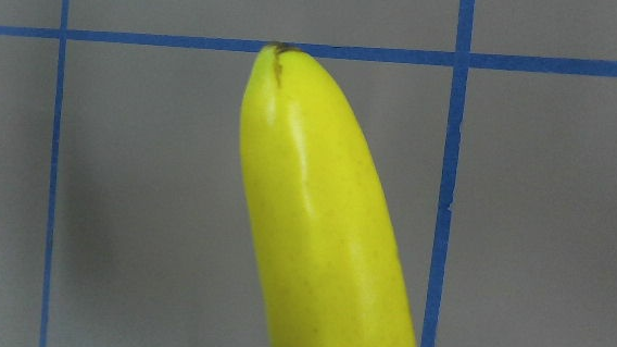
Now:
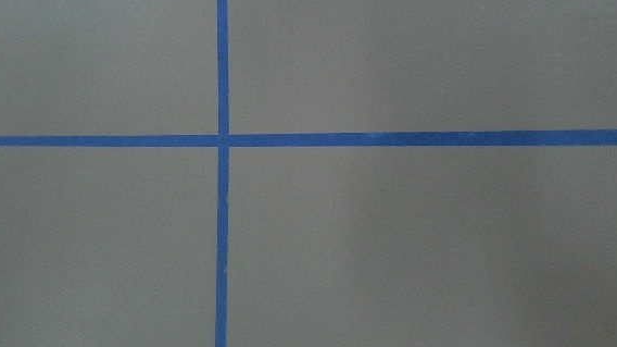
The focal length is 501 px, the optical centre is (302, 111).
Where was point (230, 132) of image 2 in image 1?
[470, 50]
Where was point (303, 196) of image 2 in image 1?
[566, 133]
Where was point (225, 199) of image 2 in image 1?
[456, 128]
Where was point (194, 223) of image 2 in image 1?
[413, 152]
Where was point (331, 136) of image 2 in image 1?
[616, 65]
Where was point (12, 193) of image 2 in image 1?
[184, 98]
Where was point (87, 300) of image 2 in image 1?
hidden
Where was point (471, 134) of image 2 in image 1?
out of view
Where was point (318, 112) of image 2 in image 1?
[601, 35]
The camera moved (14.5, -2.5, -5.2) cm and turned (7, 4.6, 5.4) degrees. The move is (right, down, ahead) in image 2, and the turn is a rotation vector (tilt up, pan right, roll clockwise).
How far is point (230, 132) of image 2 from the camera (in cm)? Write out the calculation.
Match in image 1: (470, 50)
Lens distortion: small
Corrected for the turn = (470, 50) rotated by (-7, -4.6, -5.4) degrees = (422, 99)
Shift in x = 422 - 230 = 192 px
Pixels from centre = 422 - 302 = 120 px
Depth = (focal length · move right - pixels from centre · move ahead) / shift = (501 · 14.5 - 120 · (-5.2)) / 192 = (7264.5 - (-624)) / 192 = 7888.5 / 192 = 41.1 cm
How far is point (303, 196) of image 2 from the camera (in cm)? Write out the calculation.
Match in image 1: (566, 133)
Lens distortion: small
Corrected for the turn = (566, 133) rotated by (-7, -4.6, -5.4) degrees = (523, 170)
Shift in x = 523 - 303 = 220 px
Pixels from centre = 523 - 302 = 221 px
Depth = (focal length · move right - pixels from centre · move ahead) / shift = (501 · 14.5 - 221 · (-5.2)) / 220 = (7264.5 - (-1149.2)) / 220 = 8413.7 / 220 = 38.2 cm
